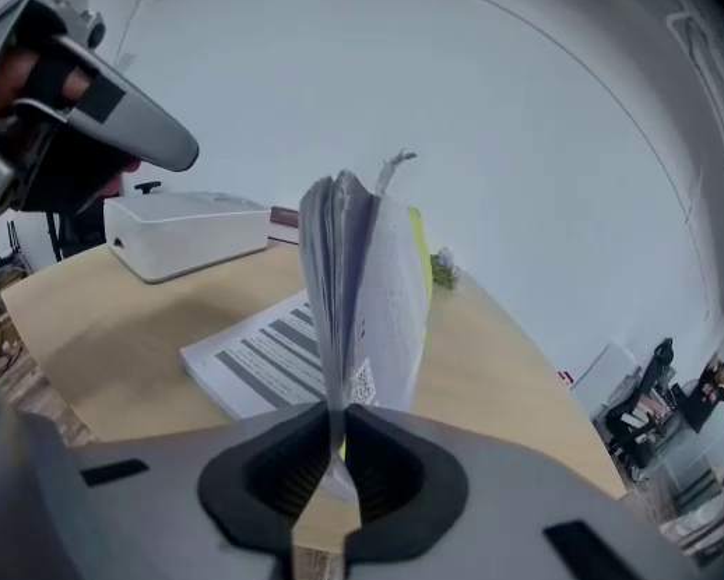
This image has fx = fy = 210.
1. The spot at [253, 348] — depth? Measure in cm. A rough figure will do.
The spot at [253, 348] sits about 18 cm away.
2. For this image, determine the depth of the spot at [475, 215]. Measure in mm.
932 mm or so.
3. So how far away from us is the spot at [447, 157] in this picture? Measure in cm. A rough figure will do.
About 83 cm.
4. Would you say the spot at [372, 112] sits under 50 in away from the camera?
Yes
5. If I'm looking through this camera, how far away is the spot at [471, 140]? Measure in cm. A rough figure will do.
Depth: 79 cm.
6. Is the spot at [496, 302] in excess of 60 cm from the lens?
Yes
